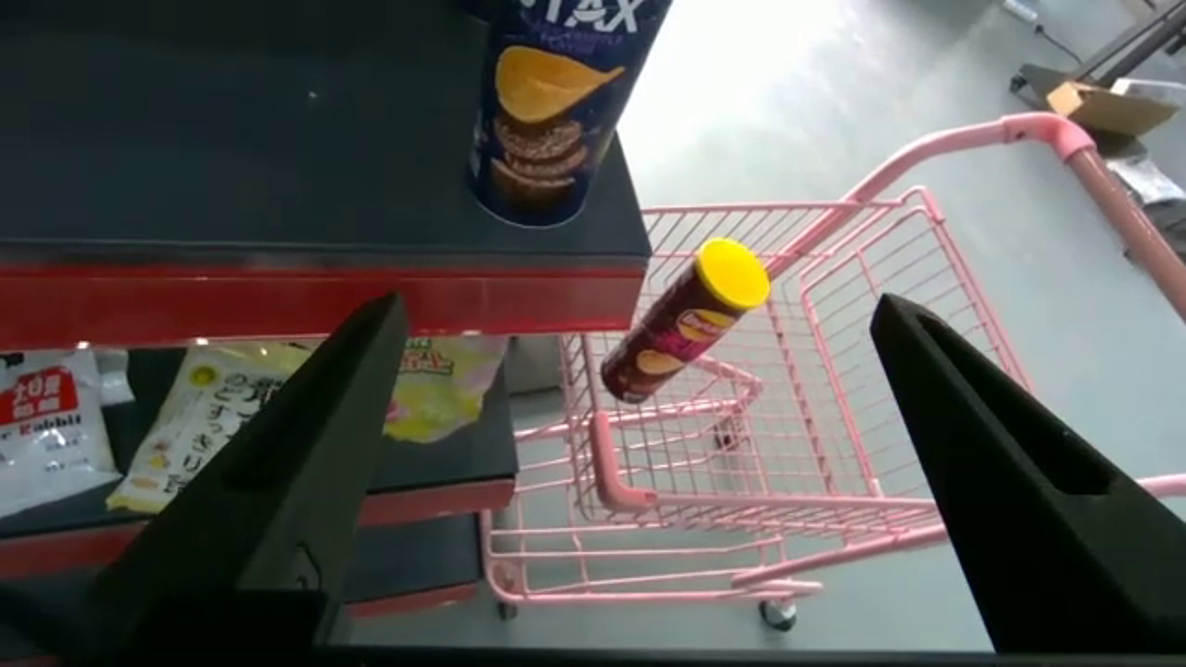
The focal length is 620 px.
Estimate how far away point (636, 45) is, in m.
0.234
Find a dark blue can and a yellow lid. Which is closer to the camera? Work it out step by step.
Dark blue can: pixel (555, 102), depth ≈ 24.9 cm
Yellow lid: pixel (734, 275), depth ≈ 51.0 cm
Depths: 24.9 < 51.0
Answer: dark blue can
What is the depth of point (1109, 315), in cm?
203.2
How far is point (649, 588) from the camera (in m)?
1.132
